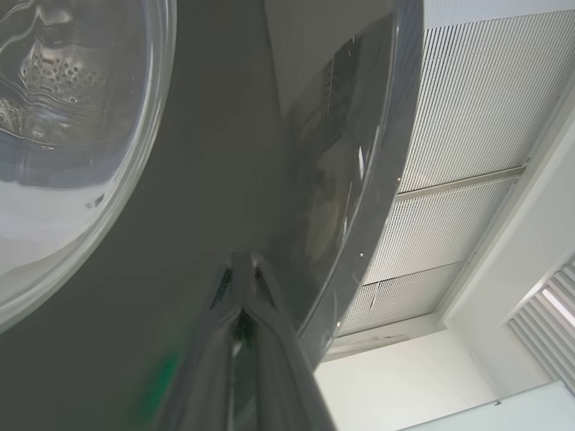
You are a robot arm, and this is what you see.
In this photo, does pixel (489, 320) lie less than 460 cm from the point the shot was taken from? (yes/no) yes
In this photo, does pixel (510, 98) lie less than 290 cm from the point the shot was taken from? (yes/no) yes
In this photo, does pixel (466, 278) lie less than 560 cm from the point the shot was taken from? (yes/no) yes
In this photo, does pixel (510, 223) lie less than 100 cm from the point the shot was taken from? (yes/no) no
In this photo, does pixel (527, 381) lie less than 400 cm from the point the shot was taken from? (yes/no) yes
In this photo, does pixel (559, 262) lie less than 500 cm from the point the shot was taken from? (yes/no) yes
